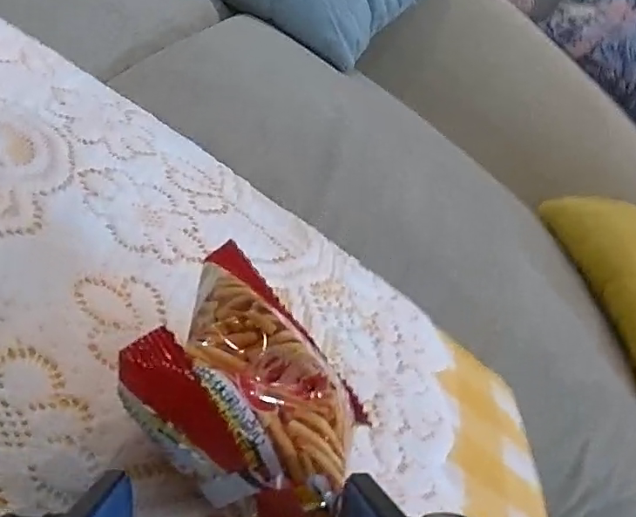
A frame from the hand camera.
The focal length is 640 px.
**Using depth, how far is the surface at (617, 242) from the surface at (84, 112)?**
0.695 m

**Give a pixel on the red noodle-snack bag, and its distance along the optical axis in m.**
(252, 397), 0.160 m

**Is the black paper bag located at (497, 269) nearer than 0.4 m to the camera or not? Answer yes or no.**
This photo doesn't show any black paper bag.

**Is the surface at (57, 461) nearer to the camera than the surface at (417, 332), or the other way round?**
the surface at (57, 461)

